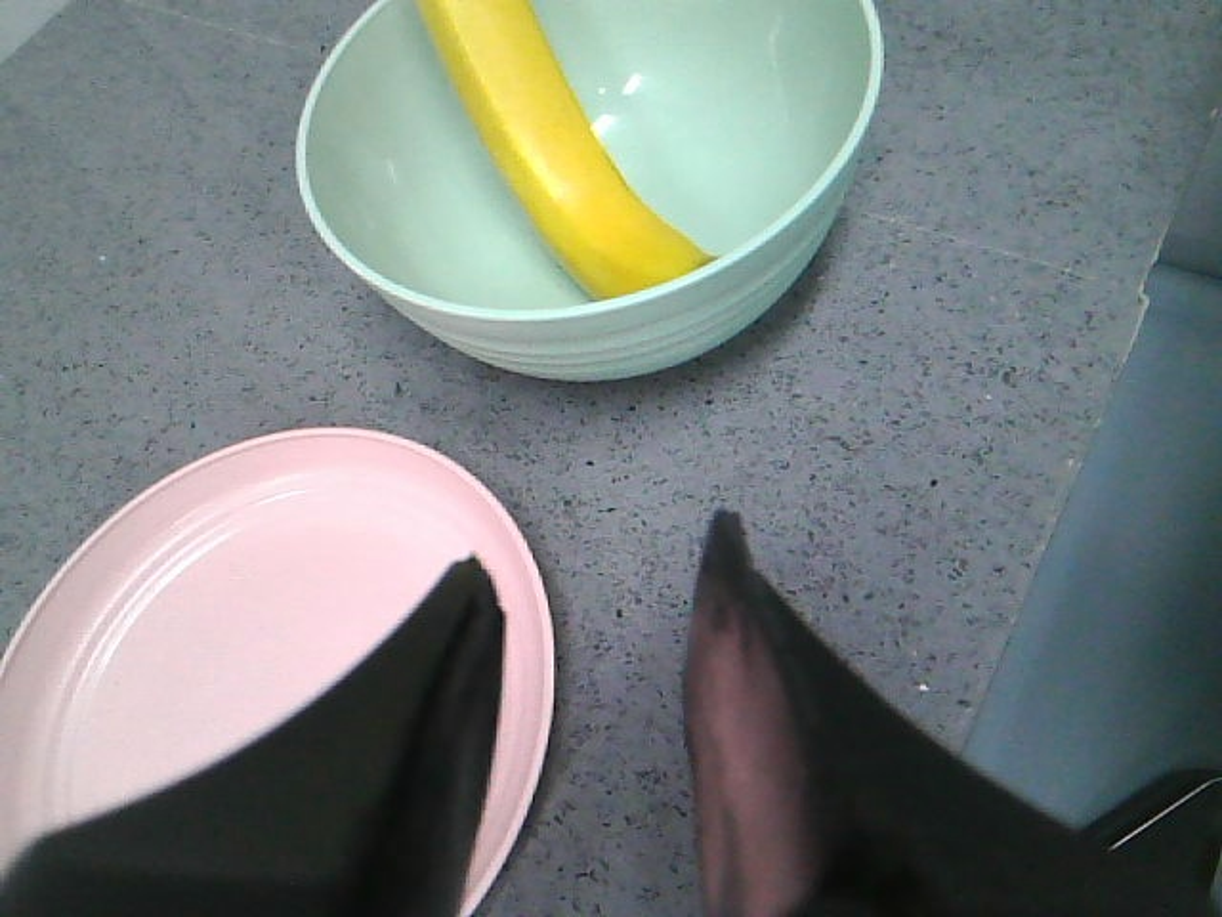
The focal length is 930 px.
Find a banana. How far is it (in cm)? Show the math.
Position in the image: (604, 234)
Opposite edges: (501, 173), (584, 115)
Apparent span = √((584 - 501)² + (173 - 115)²) = 101 px
Physical span ≈ 3.8 cm
Depth = focal length × physical span / apparent span = 930 × 3.8 / 101 = 35.0 cm
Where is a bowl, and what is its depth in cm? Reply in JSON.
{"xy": [732, 106], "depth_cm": 38.0}
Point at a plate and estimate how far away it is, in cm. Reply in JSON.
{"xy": [222, 600], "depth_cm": 34.3}
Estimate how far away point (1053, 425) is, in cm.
31.7
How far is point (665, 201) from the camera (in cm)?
39.4
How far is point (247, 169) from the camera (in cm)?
47.8
